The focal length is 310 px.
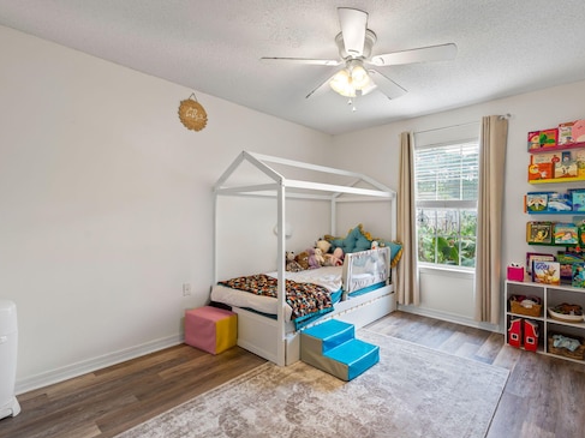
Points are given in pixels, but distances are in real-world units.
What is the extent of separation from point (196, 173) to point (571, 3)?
312 cm

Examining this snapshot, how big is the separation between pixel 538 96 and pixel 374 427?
10.9 ft

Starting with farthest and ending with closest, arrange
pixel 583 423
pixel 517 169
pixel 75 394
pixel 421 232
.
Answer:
pixel 421 232, pixel 517 169, pixel 75 394, pixel 583 423

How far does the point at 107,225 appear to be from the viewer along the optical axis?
107 inches

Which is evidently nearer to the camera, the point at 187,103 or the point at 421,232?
the point at 187,103

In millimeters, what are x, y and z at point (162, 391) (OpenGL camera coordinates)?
(-901, -1219, -2297)

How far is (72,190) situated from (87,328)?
109 cm

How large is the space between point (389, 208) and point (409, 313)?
4.55 ft

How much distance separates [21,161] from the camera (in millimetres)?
2349

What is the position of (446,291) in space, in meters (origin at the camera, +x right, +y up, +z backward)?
(1.86, -0.87, -3.65)

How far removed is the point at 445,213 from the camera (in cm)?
372

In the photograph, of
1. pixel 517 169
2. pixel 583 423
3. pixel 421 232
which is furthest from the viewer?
pixel 421 232

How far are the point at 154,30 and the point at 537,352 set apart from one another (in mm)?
4081

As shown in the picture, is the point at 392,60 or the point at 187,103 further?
the point at 187,103

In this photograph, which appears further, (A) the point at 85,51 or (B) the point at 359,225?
(B) the point at 359,225

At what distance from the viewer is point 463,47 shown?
223 cm

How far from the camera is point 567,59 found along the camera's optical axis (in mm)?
2325

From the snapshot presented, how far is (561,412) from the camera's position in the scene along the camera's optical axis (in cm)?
188

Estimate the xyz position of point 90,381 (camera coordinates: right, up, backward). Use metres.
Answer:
(-1.49, -1.21, -2.46)

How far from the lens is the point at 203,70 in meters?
2.80

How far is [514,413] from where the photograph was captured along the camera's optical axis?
6.27 ft

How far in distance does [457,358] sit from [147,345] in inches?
108

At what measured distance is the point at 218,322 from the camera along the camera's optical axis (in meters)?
2.85
